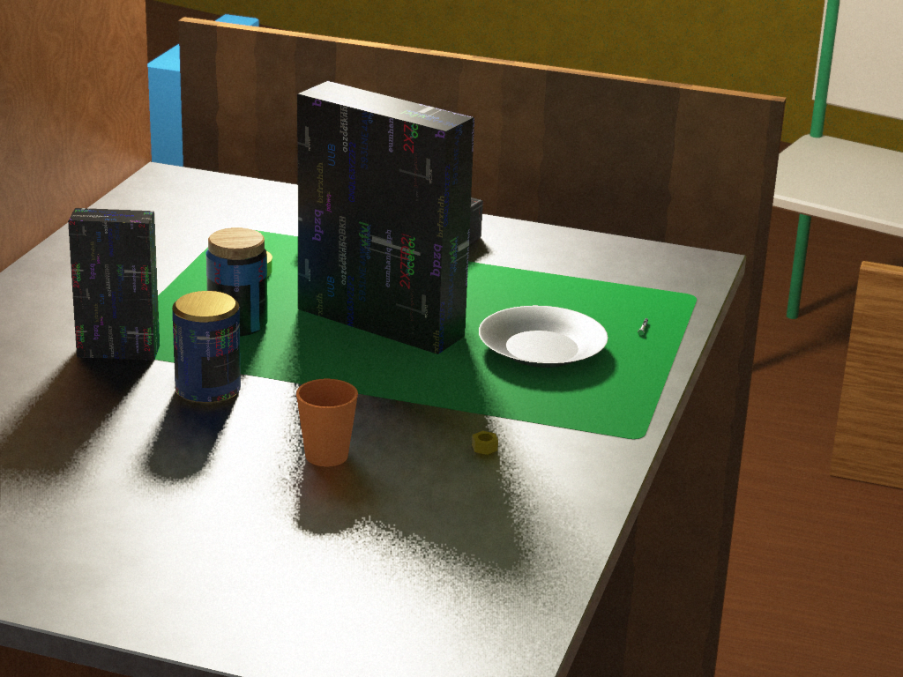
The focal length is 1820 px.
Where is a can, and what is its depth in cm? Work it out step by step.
Location: (206, 346)
Edges: (205, 291), (209, 403)
Size in pixels = sqrt((209 - 205)^2 + (403 - 291)^2) = 112 px
Real size: about 12.7 cm
Depth = focal length * real size / size in pixels = 1820 * 12.7 / 112 = 206.4 cm
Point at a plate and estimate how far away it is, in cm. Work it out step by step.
Location: (542, 335)
Edges: (481, 336), (607, 336)
Size in pixels = 607 - 481 = 126 px
Real size: about 15.2 cm
Depth = focal length * real size / size in pixels = 1820 * 15.2 / 126 = 219.6 cm
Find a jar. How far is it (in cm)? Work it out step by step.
Location: (240, 273)
Edges: (206, 282), (266, 281)
Size in pixels = sqrt((266 - 206)^2 + (282 - 281)^2) = 60 px
Real size: about 7.1 cm
Depth = focal length * real size / size in pixels = 1820 * 7.1 / 60 = 215.4 cm
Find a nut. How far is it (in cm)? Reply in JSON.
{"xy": [485, 442], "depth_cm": 196.7}
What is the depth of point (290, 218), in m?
2.538
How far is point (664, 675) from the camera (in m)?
2.977
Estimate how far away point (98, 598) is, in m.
1.707
